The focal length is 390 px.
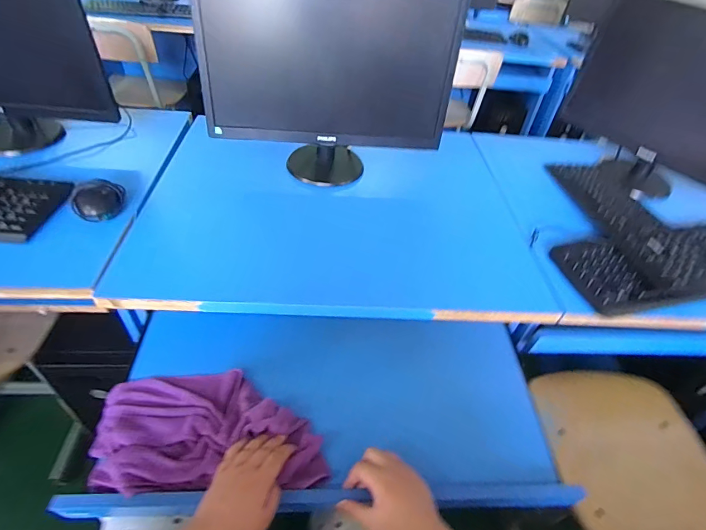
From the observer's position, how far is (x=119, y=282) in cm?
58.6

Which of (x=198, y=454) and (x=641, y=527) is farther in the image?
(x=641, y=527)

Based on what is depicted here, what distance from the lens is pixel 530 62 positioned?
1660 mm

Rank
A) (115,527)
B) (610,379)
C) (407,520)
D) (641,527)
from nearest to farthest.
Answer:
(407,520) < (115,527) < (641,527) < (610,379)

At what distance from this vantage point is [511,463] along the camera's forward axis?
0.566 metres

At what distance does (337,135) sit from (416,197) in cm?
20.9

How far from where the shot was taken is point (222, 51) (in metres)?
0.689

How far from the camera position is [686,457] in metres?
0.818

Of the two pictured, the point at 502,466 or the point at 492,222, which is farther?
the point at 492,222

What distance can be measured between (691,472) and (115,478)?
1044 mm

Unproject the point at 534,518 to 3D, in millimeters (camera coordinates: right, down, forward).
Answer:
(462, 644, 993)

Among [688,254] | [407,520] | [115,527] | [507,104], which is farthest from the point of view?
[507,104]

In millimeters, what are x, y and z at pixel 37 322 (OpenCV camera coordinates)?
(-698, 126, 862)

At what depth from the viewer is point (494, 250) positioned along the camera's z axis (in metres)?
0.737

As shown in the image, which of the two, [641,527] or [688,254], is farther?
[641,527]

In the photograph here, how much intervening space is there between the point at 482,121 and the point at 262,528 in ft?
6.427

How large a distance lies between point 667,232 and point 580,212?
14.6 cm

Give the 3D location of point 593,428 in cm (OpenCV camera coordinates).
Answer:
(51.9, 35.2, 84.2)

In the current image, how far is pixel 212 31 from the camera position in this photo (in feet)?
2.183

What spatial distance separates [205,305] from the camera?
1.886 ft

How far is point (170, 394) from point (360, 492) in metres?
0.307

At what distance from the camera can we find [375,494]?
476 mm

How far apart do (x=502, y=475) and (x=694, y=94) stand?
0.878 metres
